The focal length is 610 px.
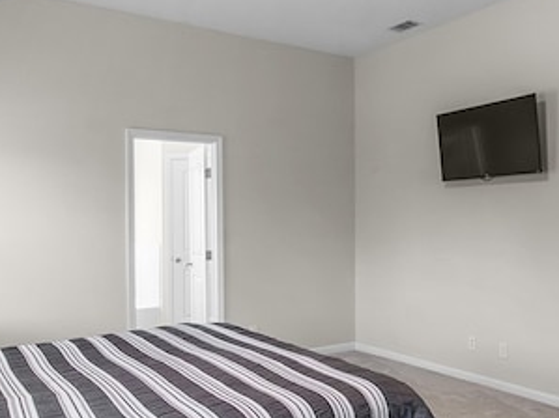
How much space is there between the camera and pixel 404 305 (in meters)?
5.35

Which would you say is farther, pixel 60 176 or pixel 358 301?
pixel 358 301

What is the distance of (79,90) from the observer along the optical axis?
469cm

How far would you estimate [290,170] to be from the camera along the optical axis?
5.65 metres

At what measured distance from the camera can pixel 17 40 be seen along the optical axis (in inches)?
176

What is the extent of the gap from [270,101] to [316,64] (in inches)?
26.0

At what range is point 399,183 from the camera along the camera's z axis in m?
5.45

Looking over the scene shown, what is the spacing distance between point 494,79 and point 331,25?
1397 mm

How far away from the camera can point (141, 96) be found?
195 inches

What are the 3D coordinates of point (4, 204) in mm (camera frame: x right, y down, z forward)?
(-1879, -18, 4385)

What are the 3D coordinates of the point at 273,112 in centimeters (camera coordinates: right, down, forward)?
(-3, -86, 558)

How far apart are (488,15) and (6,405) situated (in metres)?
4.15

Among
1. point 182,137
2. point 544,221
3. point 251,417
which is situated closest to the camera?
point 251,417

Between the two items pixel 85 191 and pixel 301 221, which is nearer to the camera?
pixel 85 191

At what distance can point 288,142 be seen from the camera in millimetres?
5656

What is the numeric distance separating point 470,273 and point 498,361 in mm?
719

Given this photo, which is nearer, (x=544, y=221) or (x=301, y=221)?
(x=544, y=221)

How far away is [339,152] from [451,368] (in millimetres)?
2316

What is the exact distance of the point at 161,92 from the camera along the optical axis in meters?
5.04

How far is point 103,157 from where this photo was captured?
475 cm

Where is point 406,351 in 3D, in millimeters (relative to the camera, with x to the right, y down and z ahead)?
(1165, 1302, 5345)

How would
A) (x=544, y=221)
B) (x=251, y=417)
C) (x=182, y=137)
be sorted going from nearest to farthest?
(x=251, y=417) < (x=544, y=221) < (x=182, y=137)

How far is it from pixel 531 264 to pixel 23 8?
401cm
